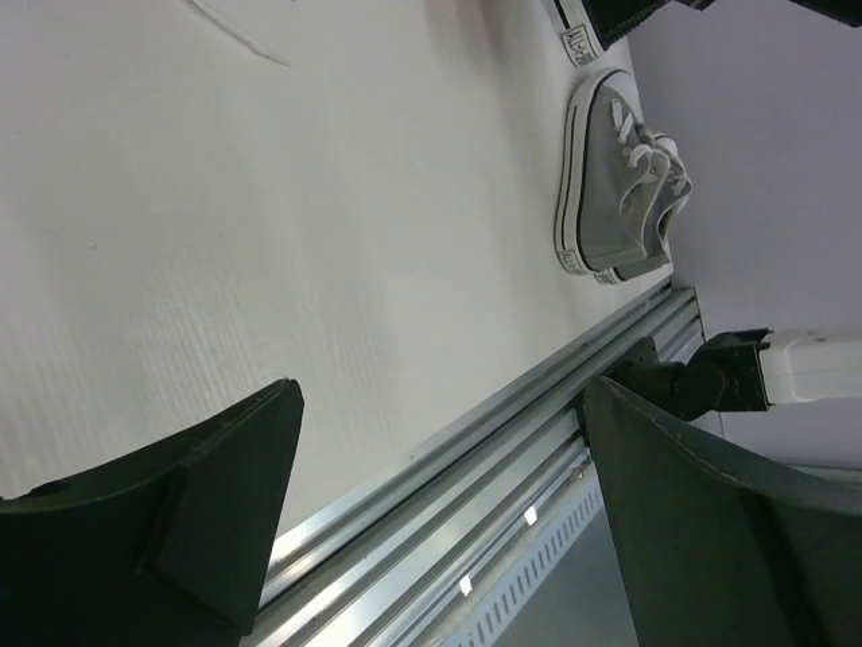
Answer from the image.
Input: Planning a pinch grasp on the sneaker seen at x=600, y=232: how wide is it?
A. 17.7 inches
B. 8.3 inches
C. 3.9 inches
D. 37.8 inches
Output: C
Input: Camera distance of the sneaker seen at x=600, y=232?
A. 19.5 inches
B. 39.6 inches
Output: A
